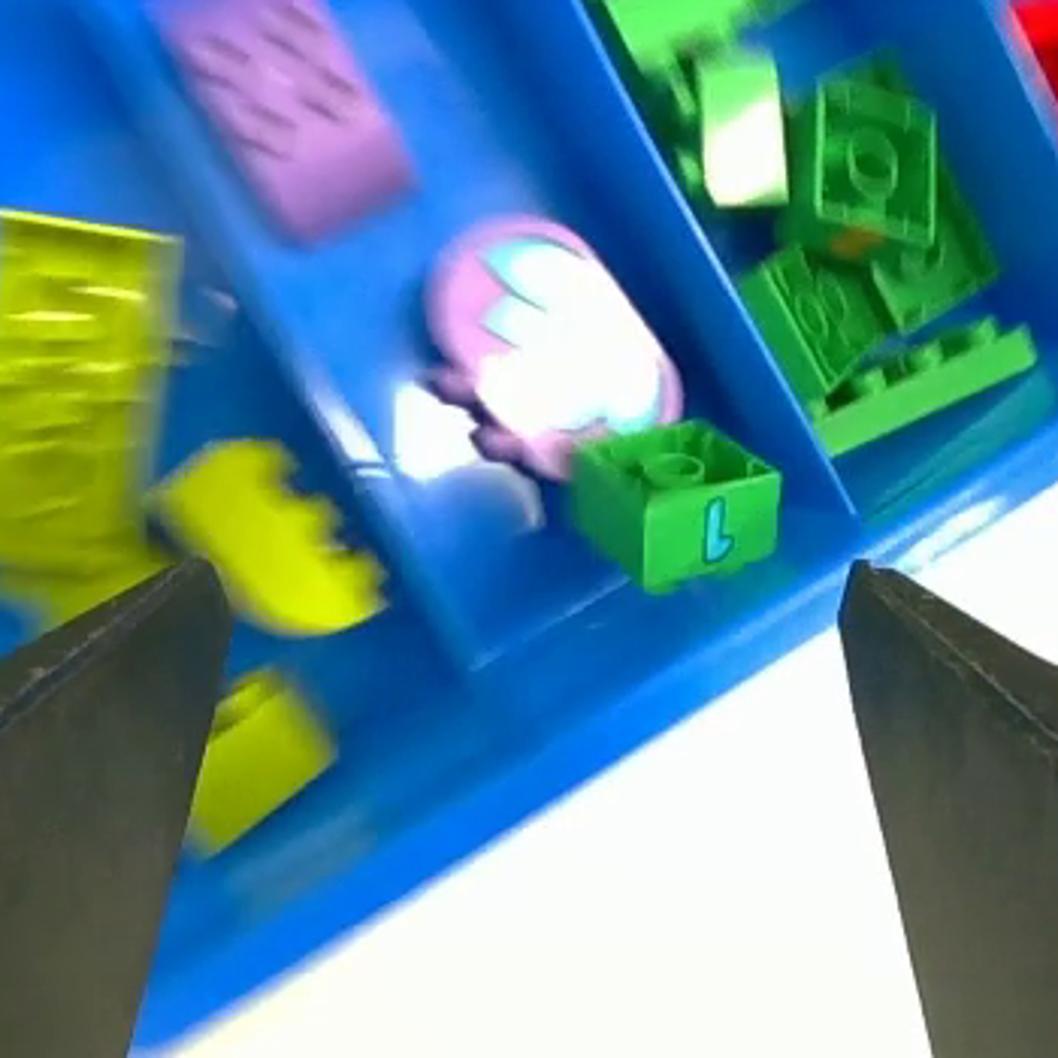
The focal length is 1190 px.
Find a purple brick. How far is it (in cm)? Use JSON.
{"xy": [252, 34], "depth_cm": 25.7}
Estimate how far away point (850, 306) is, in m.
0.292
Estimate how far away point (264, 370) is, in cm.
27.4
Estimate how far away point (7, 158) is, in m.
0.264
